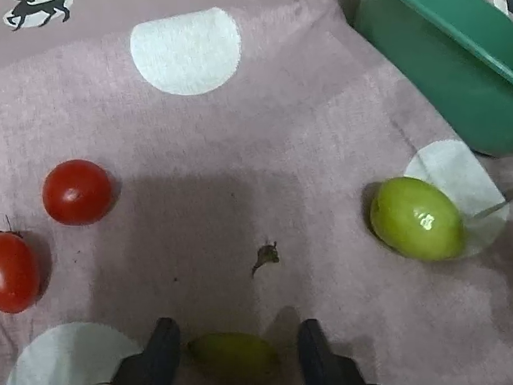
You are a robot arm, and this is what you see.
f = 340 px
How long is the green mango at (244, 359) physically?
approx. 3.3 cm
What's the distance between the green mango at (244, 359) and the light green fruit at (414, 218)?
approx. 9.1 cm
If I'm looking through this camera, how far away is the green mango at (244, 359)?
approx. 11.3 cm
